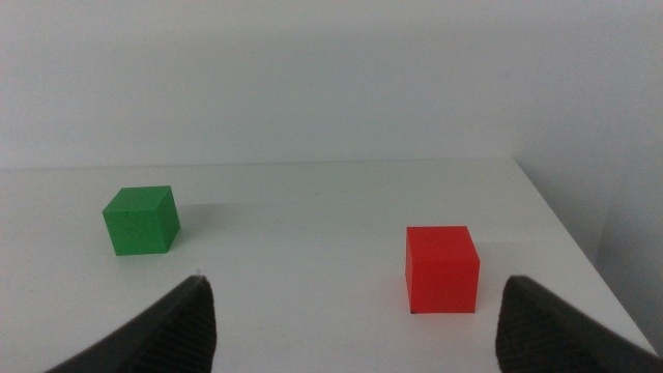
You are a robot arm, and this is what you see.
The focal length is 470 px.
Q1. How much further along its pointing direction must the tool tip go to reach the level of the red cube at pixel <441, 268>?
A1. 20.7 centimeters

Q2. Should the TCP slide left or right to align with the red cube at pixel <441, 268>?
A2. right

Q3. State whether the green cube at pixel <140, 220> appears left or right of the gripper.
A3. left

Q4. Report the depth value at the green cube at pixel <140, 220>.
A4. 44.9 centimeters

